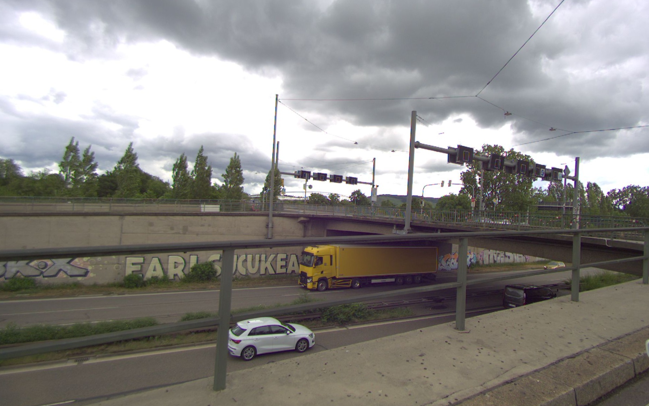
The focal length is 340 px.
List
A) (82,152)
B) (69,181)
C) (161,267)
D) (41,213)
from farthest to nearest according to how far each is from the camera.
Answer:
(82,152)
(69,181)
(161,267)
(41,213)

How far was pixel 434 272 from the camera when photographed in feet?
128

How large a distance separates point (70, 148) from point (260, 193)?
69.9ft

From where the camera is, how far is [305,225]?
123 ft

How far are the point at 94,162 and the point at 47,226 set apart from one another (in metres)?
18.7

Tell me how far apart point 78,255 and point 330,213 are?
21.6m

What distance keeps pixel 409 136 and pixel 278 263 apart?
62.2 feet

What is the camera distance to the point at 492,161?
2949 cm

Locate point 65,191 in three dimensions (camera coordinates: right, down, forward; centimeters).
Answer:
(-2649, -106, 3564)

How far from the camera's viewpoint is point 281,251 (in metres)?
36.1

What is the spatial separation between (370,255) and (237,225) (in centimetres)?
1339

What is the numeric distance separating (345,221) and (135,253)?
62.9 feet

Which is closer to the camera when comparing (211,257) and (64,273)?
(64,273)

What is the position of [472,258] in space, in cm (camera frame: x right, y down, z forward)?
(2317, 828, 5327)

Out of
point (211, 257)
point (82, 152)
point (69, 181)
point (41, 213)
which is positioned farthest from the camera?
point (82, 152)

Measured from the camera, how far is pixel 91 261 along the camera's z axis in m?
28.1

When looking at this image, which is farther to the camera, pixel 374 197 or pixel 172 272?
pixel 374 197

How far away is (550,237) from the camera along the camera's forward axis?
58.0ft

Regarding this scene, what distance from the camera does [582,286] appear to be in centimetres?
3704

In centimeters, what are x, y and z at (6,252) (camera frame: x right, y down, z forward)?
(-2337, 347, 2558)

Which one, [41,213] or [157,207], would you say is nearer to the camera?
[41,213]

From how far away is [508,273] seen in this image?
151ft

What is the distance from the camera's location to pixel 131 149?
3958 centimetres
